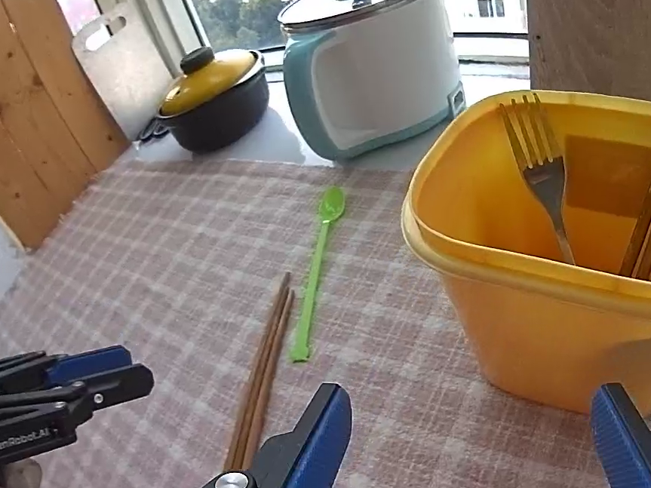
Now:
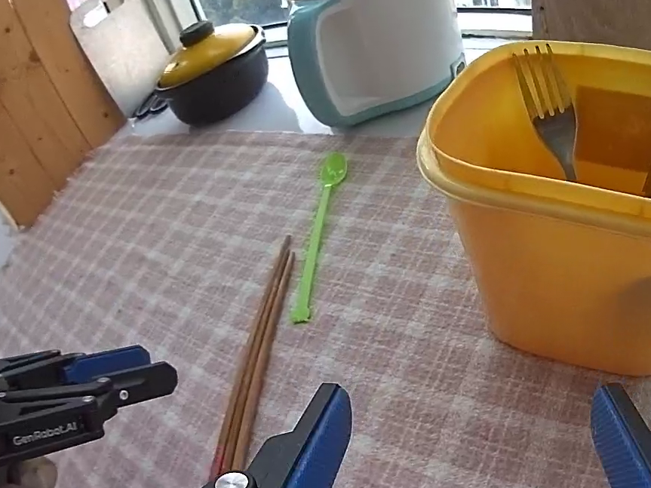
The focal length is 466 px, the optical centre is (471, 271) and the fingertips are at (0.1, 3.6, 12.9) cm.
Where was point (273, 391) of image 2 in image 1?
[273, 429]
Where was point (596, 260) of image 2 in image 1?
[576, 327]
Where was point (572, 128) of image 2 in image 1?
[562, 178]
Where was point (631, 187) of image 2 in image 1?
[616, 243]
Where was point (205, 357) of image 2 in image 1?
[208, 393]
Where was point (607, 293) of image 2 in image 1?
[591, 351]
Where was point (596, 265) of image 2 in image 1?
[577, 331]
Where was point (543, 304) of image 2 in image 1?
[529, 358]
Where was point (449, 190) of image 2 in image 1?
[432, 259]
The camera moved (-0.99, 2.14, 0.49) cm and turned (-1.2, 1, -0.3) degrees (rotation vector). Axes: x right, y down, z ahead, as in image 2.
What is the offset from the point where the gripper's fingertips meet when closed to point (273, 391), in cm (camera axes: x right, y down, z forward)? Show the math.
Same point in image 1: (273, 429)
Lens distortion: too large to triangulate
Estimated depth ≈ 27.0 cm
Right of the camera ≈ -12.6 cm
Down from the camera ≈ 7.7 cm
Offset = (right, down, depth) - fingertips = (-12.6, 7.7, 27.0) - (0.1, 3.6, 12.9) = (-12.7, 4.1, 14.1) cm
Between the fingers? no
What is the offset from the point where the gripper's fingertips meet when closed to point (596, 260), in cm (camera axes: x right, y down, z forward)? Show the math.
Same point in image 1: (576, 327)
Lens distortion: small
Without the rotation = (576, 327) rotated by (1.2, -1, 0.3) degrees = (567, 317)
Shift in y = 317 - 260 = 57 px
Pixels from centre = 317 - 271 = 46 px
Depth = (focal length · move down - pixels from centre · move ahead) / shift = (466 · 2.14 - 46 · 0.49) / 57 = (997.24 - 22.54) / 57 = 974.7 / 57 = 17.1 cm
Right of the camera = (x - centre x) · depth / focal length = (596 - 471) · 17.1 / 466 = 4.6 cm
Down from the camera = (y - centre y) · depth / focal length = (260 - 271) · 17.1 / 466 = -0.4 cm
Offset = (right, down, depth) - fingertips = (4.6, -0.4, 17.1) - (0.1, 3.6, 12.9) = (4.5, -4.0, 4.2) cm
Between the fingers? no
